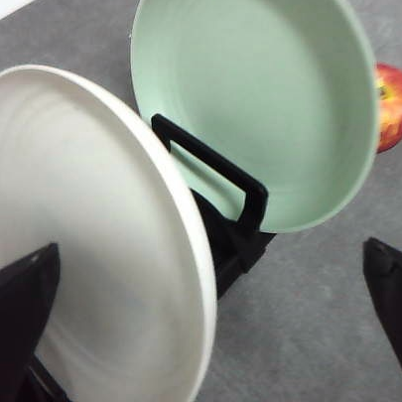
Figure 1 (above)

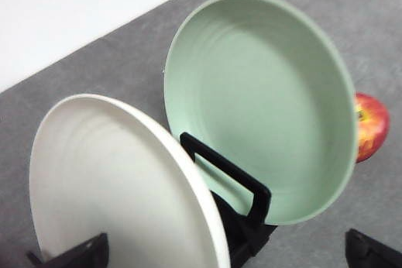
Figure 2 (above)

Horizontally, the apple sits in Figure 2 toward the right.
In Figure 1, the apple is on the right.
